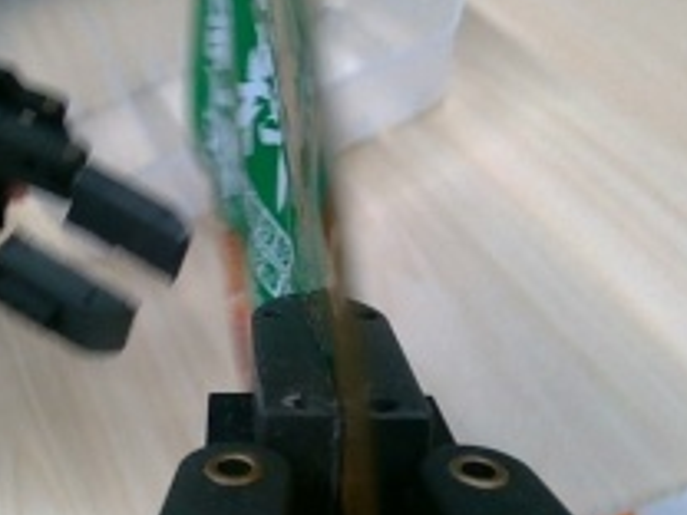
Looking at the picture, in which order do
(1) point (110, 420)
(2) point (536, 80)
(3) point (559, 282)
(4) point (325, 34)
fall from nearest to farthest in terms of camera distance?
1. (1) point (110, 420)
2. (3) point (559, 282)
3. (2) point (536, 80)
4. (4) point (325, 34)

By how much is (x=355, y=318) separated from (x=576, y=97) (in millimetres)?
326

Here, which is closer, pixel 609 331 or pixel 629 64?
pixel 609 331

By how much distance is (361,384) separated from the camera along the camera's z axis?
0.271 feet

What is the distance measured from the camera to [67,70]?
405 millimetres

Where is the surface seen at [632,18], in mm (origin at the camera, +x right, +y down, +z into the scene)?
(158, -132, 432)

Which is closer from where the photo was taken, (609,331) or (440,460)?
(440,460)

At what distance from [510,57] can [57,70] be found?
0.840ft

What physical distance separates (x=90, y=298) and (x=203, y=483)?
5.05 inches

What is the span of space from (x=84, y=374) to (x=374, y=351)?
0.253 meters

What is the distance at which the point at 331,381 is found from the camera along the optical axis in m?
0.084

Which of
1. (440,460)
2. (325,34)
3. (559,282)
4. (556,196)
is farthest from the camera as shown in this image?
(325,34)

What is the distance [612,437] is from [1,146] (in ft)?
0.771

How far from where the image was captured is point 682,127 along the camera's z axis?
37.4cm

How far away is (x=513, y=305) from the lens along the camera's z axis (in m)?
0.315

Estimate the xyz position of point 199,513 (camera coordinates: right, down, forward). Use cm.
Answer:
(-1.3, 2.3, 6.1)

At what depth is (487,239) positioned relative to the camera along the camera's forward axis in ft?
1.113

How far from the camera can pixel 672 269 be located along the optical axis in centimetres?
32.1

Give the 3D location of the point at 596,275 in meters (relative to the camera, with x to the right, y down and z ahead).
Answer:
(0.105, 0.008, 0.322)

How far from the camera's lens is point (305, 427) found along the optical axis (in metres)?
0.076

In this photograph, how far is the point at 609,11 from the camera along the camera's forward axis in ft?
1.439

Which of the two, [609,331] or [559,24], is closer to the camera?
[609,331]

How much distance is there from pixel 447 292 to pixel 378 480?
0.251 meters
